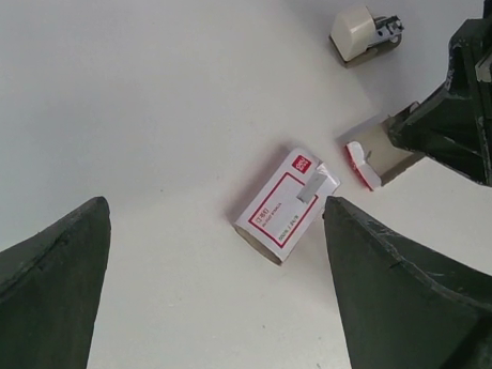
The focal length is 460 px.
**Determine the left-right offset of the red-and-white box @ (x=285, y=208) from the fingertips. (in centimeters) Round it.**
4 cm right.

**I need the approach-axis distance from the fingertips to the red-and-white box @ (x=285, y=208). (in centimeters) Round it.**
Roughly 7 cm.

